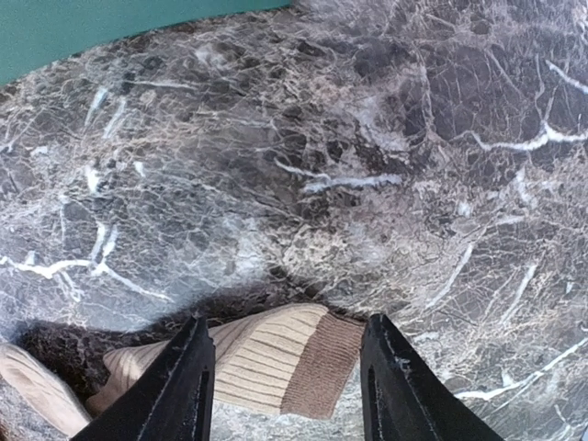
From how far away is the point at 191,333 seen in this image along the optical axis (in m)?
0.068

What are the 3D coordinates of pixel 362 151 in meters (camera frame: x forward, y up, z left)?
(0.143, 0.033, -0.036)

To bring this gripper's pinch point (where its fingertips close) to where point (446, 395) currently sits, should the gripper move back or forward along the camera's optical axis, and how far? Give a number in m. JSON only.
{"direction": "back", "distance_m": 0.035}

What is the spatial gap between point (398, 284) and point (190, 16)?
168mm

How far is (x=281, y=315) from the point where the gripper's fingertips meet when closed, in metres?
0.066

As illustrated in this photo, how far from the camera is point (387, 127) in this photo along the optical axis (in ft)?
0.462

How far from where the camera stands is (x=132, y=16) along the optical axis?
0.111m

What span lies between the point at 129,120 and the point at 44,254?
9.9 cm

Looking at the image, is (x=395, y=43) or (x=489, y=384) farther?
(x=489, y=384)

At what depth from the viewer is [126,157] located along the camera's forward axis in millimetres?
146

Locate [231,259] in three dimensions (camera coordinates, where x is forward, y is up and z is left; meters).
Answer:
(0.151, -0.019, 0.026)

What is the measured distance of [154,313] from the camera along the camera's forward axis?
0.512 ft

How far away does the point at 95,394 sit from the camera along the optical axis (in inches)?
6.47

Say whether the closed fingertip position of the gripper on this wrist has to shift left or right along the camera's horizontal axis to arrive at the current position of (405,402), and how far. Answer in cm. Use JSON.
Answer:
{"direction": "right", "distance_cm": 2.1}

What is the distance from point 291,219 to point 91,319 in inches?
5.26

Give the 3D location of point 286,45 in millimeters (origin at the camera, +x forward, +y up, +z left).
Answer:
(137, 85, -1)

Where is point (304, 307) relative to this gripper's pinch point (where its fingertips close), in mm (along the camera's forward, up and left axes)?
(67, -12, -8)

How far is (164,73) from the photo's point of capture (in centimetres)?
14.0

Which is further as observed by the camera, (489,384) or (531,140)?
(489,384)

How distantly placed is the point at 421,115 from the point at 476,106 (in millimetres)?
35

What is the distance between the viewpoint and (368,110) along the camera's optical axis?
140mm

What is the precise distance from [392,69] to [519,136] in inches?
3.27

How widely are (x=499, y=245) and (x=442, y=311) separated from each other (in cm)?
4.9

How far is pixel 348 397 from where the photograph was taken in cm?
16.0
